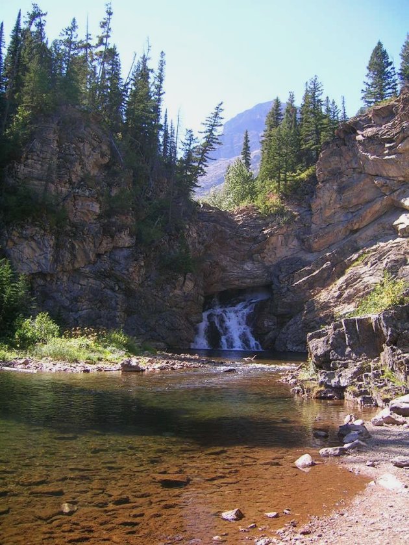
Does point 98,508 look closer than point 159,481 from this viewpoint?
Yes

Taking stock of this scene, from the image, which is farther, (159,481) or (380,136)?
(380,136)

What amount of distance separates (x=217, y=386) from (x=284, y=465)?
1065 centimetres

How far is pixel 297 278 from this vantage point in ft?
156

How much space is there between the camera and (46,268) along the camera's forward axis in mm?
37219

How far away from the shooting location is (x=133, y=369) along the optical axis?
23.2 metres

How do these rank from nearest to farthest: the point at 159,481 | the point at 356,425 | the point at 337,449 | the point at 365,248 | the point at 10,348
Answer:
the point at 159,481 → the point at 337,449 → the point at 356,425 → the point at 10,348 → the point at 365,248

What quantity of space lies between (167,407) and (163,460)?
537cm

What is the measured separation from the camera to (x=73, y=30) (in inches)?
2133

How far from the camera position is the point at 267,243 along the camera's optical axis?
169 feet

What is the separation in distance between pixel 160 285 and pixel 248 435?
3648 cm

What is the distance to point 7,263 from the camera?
28.0 m

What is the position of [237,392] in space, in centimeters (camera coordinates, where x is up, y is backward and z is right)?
(-481, -1711, 131)

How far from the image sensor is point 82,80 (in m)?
52.2

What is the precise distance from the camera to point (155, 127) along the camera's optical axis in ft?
180

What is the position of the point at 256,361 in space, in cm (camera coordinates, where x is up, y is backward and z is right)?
(-682, -3294, 397)

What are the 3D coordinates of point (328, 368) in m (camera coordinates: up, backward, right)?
(-4.12, -18.31, 5.29)

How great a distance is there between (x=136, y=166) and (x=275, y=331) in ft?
81.6

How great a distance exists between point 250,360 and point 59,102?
1266 inches

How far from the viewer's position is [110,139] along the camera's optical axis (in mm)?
47188

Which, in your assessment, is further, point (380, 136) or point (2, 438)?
point (380, 136)

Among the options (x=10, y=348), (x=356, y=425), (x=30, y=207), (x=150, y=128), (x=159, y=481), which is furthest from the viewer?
(x=150, y=128)

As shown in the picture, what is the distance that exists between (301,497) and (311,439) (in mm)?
3791
